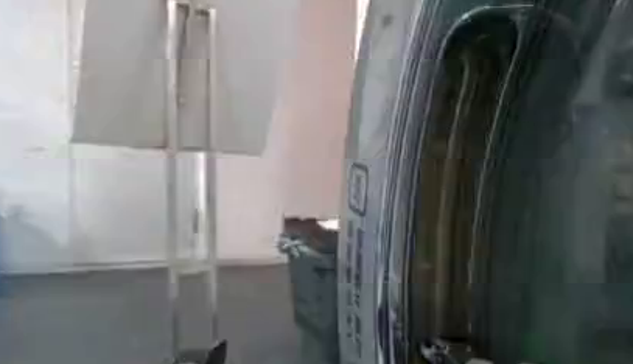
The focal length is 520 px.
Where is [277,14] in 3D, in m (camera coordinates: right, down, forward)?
(-0.117, -0.490, 1.574)

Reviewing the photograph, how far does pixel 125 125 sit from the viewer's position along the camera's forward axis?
1.347 metres

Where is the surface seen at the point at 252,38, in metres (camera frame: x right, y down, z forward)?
(-0.187, -0.414, 1.540)

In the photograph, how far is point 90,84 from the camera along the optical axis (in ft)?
4.202

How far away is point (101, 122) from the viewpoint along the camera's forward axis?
4.299 ft

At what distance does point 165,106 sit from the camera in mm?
1397

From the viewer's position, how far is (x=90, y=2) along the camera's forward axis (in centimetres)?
124.4

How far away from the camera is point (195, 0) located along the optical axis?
140.6 centimetres

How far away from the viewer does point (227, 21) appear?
58.22 inches

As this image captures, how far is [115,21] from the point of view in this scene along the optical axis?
1287 millimetres

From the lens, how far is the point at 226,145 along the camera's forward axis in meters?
1.548
